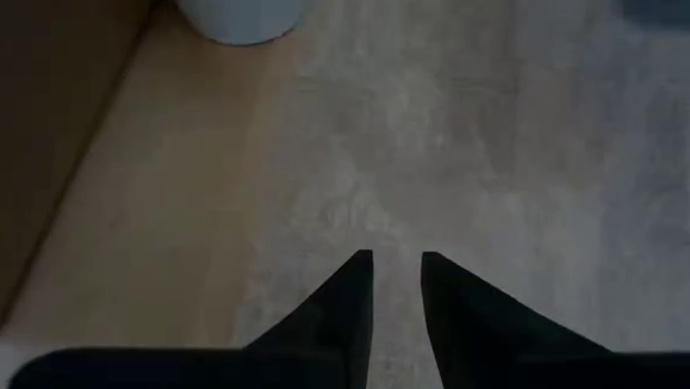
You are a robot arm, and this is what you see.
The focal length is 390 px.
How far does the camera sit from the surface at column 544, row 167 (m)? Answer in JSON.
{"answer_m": 0.182}
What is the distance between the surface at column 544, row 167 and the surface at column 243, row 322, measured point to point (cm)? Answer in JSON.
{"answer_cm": 15.5}
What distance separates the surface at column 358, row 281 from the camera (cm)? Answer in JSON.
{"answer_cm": 8.3}
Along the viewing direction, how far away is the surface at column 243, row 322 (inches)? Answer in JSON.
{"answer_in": 6.4}
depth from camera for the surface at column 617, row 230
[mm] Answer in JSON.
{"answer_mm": 173}
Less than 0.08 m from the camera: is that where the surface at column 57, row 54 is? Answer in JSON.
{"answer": false}
